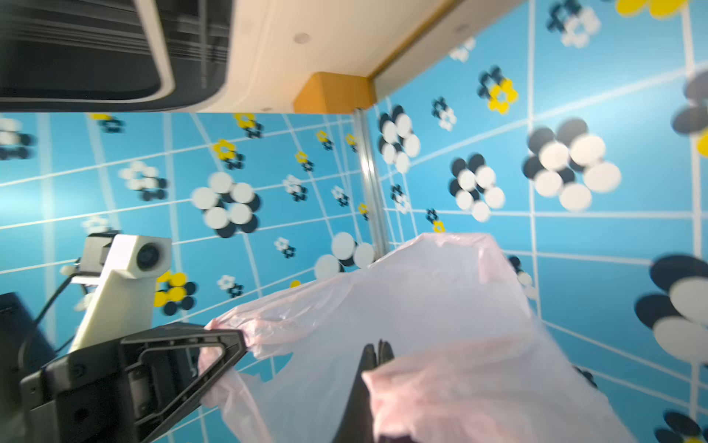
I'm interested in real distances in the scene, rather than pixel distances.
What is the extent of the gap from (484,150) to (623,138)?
0.20 m

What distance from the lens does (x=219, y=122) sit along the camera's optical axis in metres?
0.59

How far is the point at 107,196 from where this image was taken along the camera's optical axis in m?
0.48

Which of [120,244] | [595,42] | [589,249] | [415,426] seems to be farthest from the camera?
[589,249]

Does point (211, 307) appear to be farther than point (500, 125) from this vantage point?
Yes

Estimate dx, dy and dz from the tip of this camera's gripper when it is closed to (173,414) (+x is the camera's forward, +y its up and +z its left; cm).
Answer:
(7.2, -7.5, 13.4)

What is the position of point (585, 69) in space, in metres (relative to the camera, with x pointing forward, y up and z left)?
(0.361, 0.200, -0.308)

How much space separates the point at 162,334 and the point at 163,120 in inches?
21.21

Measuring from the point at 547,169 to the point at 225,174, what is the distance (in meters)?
0.67

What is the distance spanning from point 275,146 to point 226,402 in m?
0.59

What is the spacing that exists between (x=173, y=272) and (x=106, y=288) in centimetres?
42.7

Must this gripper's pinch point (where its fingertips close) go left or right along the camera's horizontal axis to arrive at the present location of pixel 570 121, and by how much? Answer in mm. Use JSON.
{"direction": "right", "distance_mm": 307}

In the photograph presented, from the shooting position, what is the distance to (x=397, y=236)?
0.78 meters

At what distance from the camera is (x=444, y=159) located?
23.24 inches

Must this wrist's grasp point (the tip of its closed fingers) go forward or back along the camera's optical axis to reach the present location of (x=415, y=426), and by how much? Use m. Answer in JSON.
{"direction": "back", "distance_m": 0.035}

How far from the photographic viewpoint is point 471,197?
0.55m

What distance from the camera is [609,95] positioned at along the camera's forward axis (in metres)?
0.34

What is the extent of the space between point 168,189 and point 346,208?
0.43m

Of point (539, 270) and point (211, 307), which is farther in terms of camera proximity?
point (211, 307)

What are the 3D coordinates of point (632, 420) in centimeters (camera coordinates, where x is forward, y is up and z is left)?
(38.8, -30.4, -40.6)

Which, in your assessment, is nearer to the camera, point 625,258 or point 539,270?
point 625,258

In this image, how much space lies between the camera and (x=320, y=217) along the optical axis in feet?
2.37

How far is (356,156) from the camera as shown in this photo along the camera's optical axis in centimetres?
79.6

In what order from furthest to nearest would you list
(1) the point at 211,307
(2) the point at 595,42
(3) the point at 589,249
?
(1) the point at 211,307
(3) the point at 589,249
(2) the point at 595,42

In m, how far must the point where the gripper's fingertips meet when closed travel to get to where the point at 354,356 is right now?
0.11

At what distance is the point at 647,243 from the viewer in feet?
1.11

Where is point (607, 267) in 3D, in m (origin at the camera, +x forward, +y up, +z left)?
(0.380, -0.075, -0.359)
